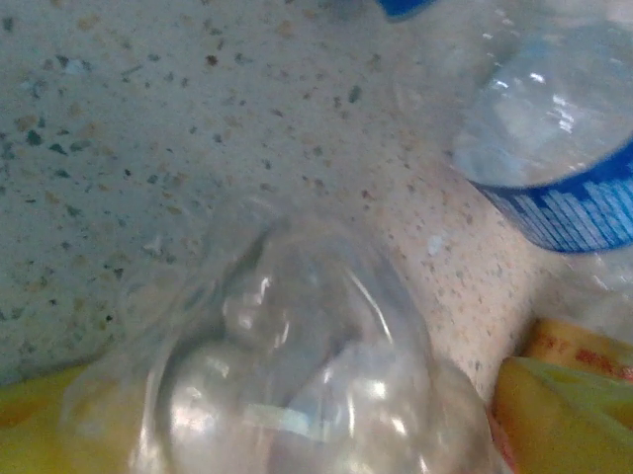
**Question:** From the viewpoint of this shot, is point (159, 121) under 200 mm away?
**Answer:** Yes.

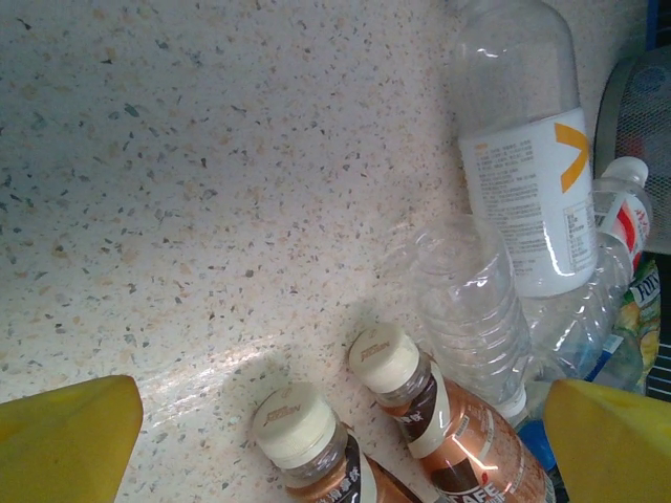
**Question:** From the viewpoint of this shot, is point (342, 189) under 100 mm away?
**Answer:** No.

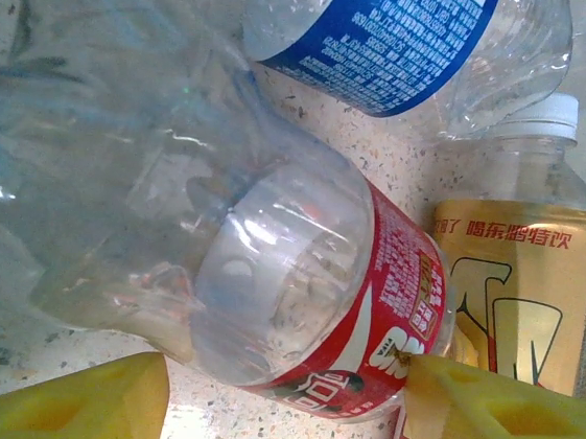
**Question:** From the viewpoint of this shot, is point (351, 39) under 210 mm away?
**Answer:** Yes.

